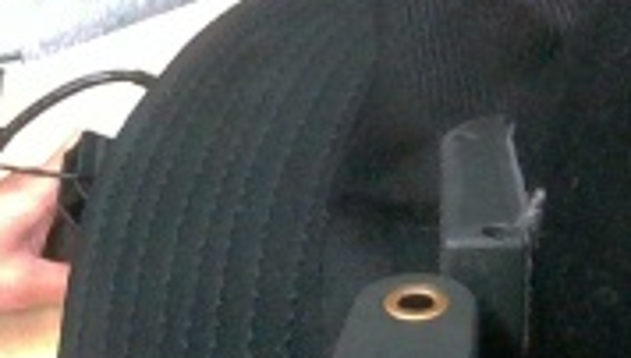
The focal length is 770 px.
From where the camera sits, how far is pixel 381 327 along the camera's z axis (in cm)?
7.2

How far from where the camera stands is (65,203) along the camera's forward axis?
0.411 m

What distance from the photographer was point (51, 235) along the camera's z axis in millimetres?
443

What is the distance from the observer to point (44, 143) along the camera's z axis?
49.1 centimetres

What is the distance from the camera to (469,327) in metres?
0.070

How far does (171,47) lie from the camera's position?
1.943 feet

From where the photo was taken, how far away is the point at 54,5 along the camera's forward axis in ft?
4.637

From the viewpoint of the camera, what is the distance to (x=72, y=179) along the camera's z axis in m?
0.396
